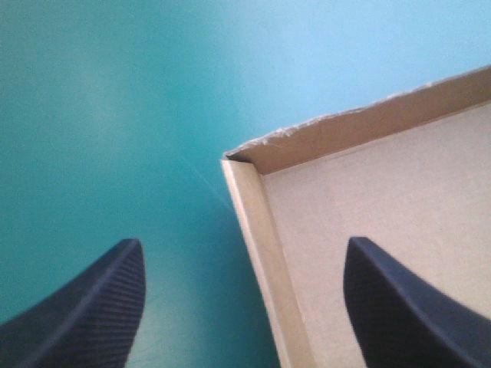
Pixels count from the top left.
Input: Distance between end-effector fingertips and the box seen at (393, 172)?
Output: about 20.1cm
